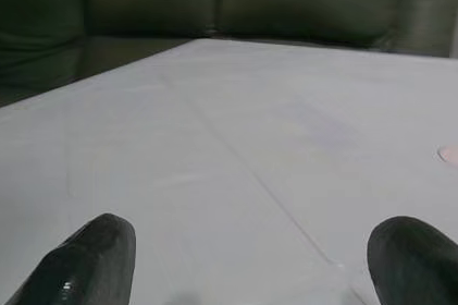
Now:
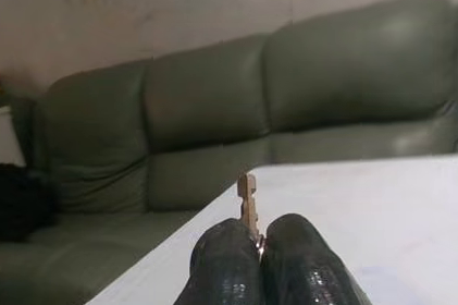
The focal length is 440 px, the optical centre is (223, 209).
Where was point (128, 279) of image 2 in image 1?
[75, 94]
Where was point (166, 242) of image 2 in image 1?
[114, 76]
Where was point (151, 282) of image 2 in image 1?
[99, 98]
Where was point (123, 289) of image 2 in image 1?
[70, 98]
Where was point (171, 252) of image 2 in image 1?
[118, 82]
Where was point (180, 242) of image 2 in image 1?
[127, 77]
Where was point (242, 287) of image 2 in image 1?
on the gripper
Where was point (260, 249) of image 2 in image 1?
on the gripper
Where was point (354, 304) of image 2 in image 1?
on the gripper
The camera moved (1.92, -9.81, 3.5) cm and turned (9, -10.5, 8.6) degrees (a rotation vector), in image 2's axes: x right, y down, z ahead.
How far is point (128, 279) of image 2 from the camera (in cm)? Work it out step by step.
Match in image 1: (75, 94)
Lens distortion: small
With the camera's turn undone = (75, 94) rotated by (-9, 10.5, -8.6) degrees = (153, 185)
Shift in y = 185 - 279 = -94 px
Pixels from centre = 185 - 209 = -24 px
Depth = (focal length * move down - pixels from centre * move ahead) / shift = (440 * (-9.81) - (-24) * 3.5) / (-94) = (-4316.4 - (-84)) / (-94) = -4232.4 / (-94) = 45.0 cm
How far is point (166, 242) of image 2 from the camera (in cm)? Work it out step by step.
Match in image 1: (114, 76)
Lens distortion: small
With the camera's turn undone = (114, 76) rotated by (-9, 10.5, -8.6) degrees = (186, 162)
Shift in y = 162 - 242 = -80 px
Pixels from centre = 162 - 209 = -47 px
Depth = (focal length * move down - pixels from centre * move ahead) / shift = (440 * (-9.81) - (-47) * 3.5) / (-80) = (-4316.4 - (-164.5)) / (-80) = -4151.9 / (-80) = 51.9 cm
